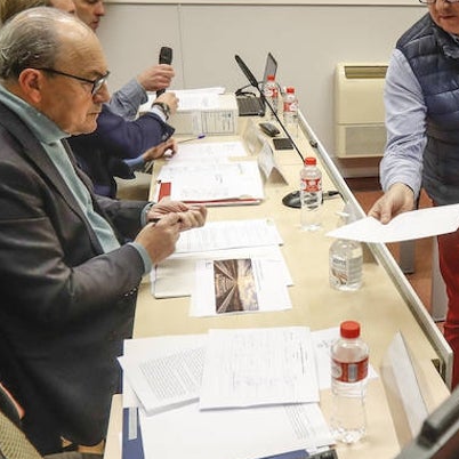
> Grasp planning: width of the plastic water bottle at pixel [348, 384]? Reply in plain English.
The plastic water bottle at pixel [348, 384] measures 4.7cm across.
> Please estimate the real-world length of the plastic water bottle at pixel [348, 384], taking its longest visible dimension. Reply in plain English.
Physically, the plastic water bottle at pixel [348, 384] is about 17.6cm in length.
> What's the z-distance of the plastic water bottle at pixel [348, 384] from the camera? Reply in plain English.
Looking through the camera, the plastic water bottle at pixel [348, 384] is about 119.0cm away.
